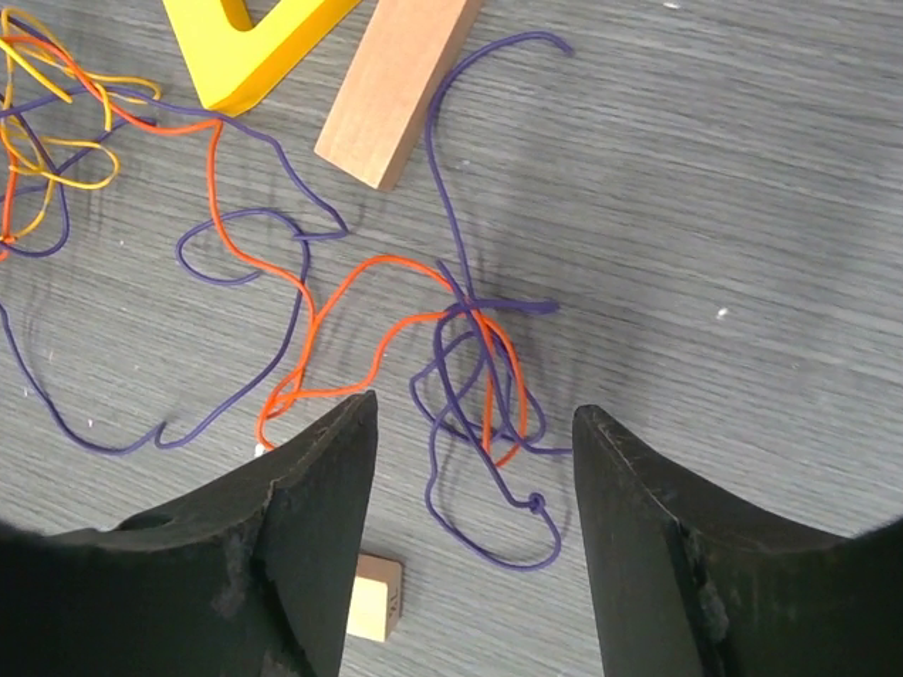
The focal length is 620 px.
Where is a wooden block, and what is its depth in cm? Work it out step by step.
Position in the image: (416, 31)
Opposite edges: (353, 59), (431, 95)
Span in the image = sqrt((431 - 353)^2 + (95 - 59)^2) = 86 px
Real span ≈ 2.7 cm
Depth = focal length * real span / span in the image = 620 * 2.7 / 86 = 19.5 cm
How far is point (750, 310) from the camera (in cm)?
18.5
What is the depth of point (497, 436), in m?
0.21
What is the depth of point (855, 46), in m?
0.17
